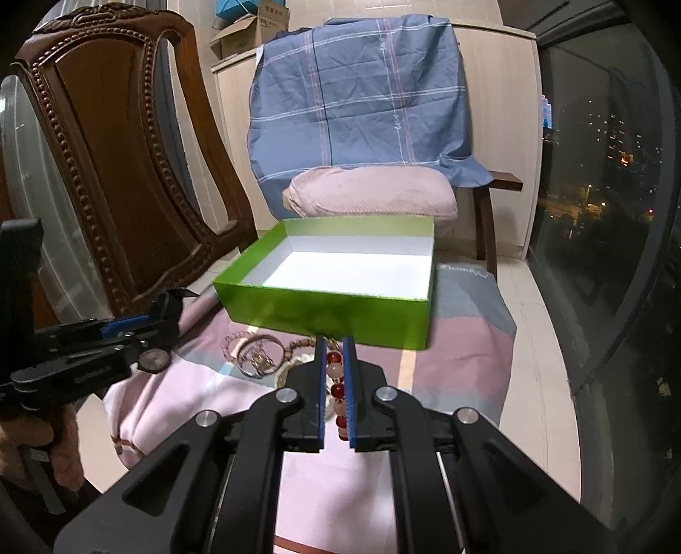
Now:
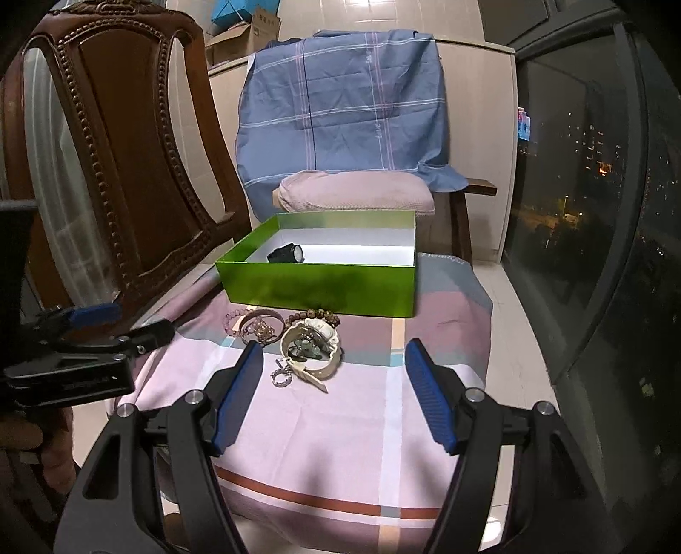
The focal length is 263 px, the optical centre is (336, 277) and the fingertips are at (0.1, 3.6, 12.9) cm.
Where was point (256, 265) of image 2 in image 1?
[253, 288]
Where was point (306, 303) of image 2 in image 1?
[309, 328]
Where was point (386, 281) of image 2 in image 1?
[394, 310]
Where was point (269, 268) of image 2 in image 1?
[268, 291]
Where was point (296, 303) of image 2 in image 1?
[299, 327]
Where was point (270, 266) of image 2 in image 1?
[268, 290]
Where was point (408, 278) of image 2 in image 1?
[419, 307]
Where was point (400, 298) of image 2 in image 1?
[412, 326]
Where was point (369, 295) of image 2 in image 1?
[377, 322]
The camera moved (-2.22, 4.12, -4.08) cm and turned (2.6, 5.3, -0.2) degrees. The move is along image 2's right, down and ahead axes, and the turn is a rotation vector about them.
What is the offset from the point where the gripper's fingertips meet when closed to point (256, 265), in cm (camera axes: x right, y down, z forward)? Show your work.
Same point in image 1: (253, 288)
Lens distortion: small
Without the rotation = (253, 288) rotated by (-2.6, -5.3, 0.2) degrees = (225, 300)
Parallax in y = 300 − 265 = 35 px
Pixels from centre = 300 − 277 = 23 px
Depth = (focal length × move down − pixels from centre × move ahead) / parallax = (263 × 4.12 − 23 × (-4.08)) / 35 = (1083.56 − (-93.84)) / 35 = 1177.4 / 35 = 33.6 cm
Right of the camera ≈ -10.6 cm
Down from the camera ≈ -1.6 cm
From the fingertips = (right, down, depth) − fingertips = (-10.6, -1.6, 33.6) − (0.1, 3.6, 12.9) = (-10.7, -5.2, 20.7) cm
Is that point where the fingertips would close? no
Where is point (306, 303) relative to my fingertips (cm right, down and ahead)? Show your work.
Same point in image 1: (309, 328)
Lens distortion: small
Without the rotation = (309, 328) rotated by (-2.6, -5.3, 0.2) degrees = (284, 341)
Parallax in y = 341 − 303 = 38 px
Pixels from centre = 341 − 277 = 64 px
Depth = (focal length × move down − pixels from centre × move ahead) / parallax = (263 × 4.12 − 64 × (-4.08)) / 38 = (1083.56 − (-261.12)) / 38 = 1344.68 / 38 = 35.4 cm
Right of the camera = (x − centre x) × depth / focal length = (306 − 336) × 35.4 / 263 = -4.0 cm
Down from the camera = (y − centre y) × depth / focal length = (303 − 277) × 35.4 / 263 = 3.5 cm
From the fingertips = (right, down, depth) − fingertips = (-4.0, 3.5, 35.4) − (0.1, 3.6, 12.9) = (-4.1, -0.1, 22.5) cm
Is that point where the fingertips would close? no
